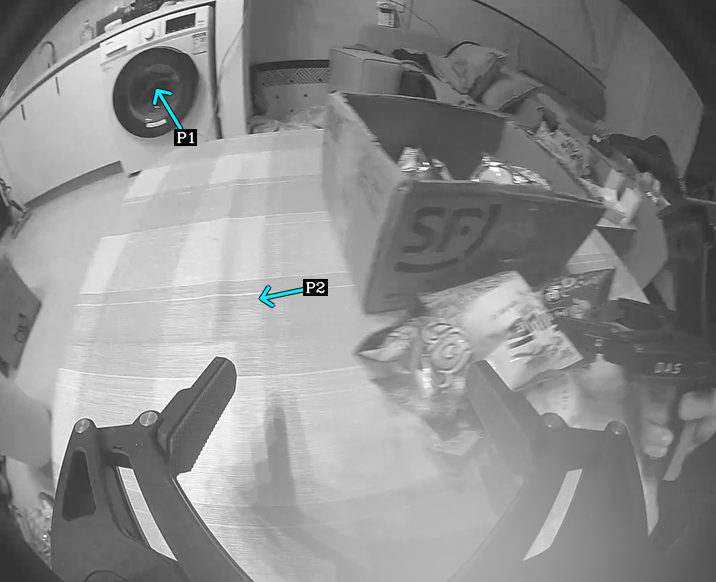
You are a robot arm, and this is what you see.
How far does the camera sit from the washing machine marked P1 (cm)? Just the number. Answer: 112.0
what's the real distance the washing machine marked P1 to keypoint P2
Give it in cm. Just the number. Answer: 194.8
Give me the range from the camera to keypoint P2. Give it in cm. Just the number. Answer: 20.6
